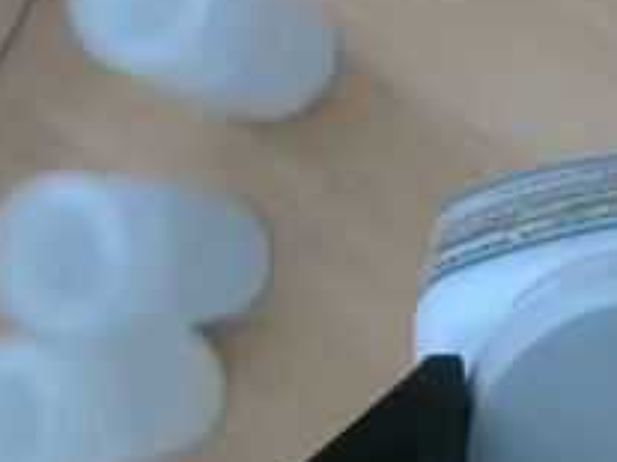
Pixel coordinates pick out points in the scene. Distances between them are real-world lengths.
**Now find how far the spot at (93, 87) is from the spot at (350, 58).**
7.1 cm

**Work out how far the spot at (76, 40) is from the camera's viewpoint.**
27.2 cm

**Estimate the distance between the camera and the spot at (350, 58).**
24.1 cm

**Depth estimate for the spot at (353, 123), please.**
24.0 cm

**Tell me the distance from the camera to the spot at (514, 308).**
10.3 cm

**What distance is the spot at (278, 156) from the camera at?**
24.8 cm

